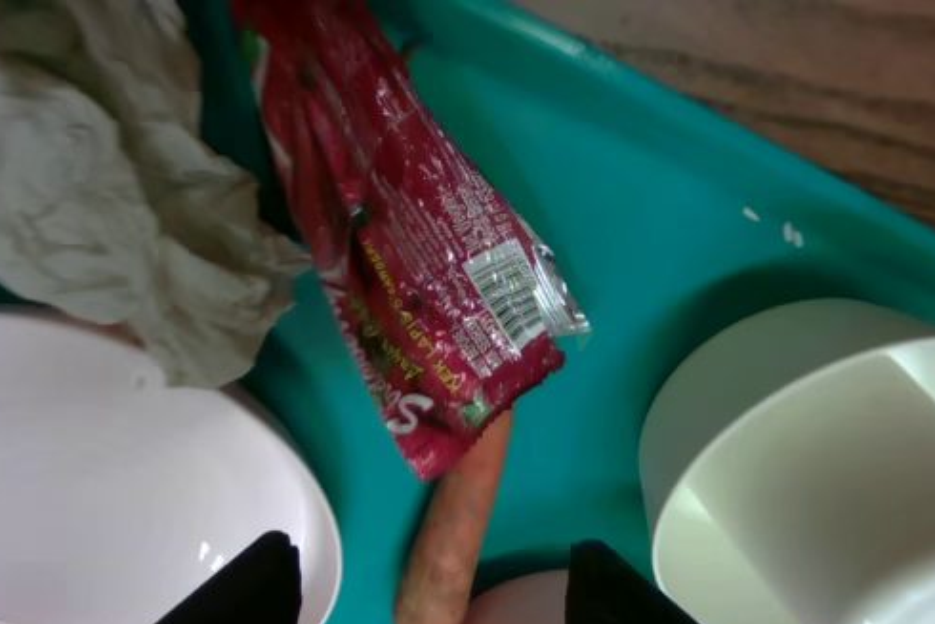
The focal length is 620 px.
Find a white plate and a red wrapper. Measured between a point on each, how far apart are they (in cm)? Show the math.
White plate: pixel (48, 487), depth ≈ 21.1 cm
Red wrapper: pixel (453, 304), depth ≈ 16.9 cm
Difference across the image ≈ 15.0 cm
Depth difference = 21.1 - 16.9 = 4.2 cm
Straight-line distance = sqrt(difference across the image^2 + depth difference^2) = sqrt(15.0^2 + 4.2^2) = 15.6 cm
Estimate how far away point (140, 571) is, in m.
0.237
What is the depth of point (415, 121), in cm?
14.4
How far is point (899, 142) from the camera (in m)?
0.170
